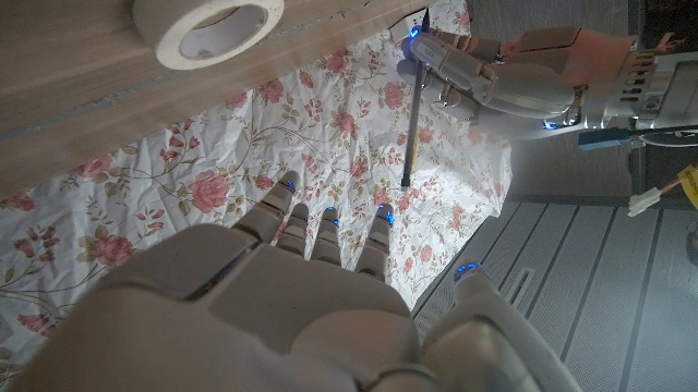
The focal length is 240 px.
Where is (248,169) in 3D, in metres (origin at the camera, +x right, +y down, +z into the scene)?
(-0.255, -0.079, 0.590)

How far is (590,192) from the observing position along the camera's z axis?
1.76m

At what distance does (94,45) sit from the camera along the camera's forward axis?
0.592 ft

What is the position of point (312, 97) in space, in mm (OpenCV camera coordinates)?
(-110, -264, 650)

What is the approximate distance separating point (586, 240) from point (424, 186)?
145.6cm

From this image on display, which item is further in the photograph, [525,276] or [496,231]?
[496,231]

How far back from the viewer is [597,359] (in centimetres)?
109.3

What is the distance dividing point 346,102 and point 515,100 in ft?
1.86

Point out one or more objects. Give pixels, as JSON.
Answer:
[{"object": "pencil", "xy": [413, 120]}]

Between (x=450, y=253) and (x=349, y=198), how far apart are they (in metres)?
0.53

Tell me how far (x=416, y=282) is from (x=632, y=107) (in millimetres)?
809

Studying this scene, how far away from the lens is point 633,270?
4.285ft

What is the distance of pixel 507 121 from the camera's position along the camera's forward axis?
228 millimetres

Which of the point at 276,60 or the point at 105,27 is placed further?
the point at 276,60

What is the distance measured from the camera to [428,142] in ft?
2.81

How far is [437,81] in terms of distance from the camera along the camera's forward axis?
23.2cm

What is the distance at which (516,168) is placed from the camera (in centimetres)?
202.3

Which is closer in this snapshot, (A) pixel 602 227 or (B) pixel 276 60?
(B) pixel 276 60
